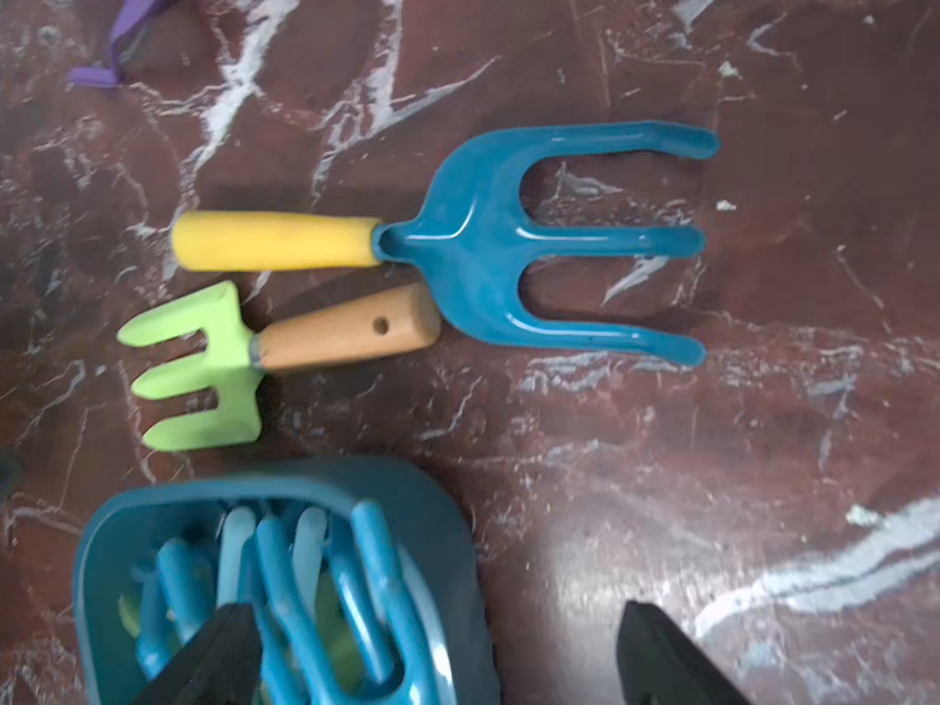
**Question:** Compute the displacement from the fingertips to the wooden handle near x=388, y=324 in the end-effector frame.
**Answer:** 1.8 cm left, 0.6 cm up, 11.0 cm forward

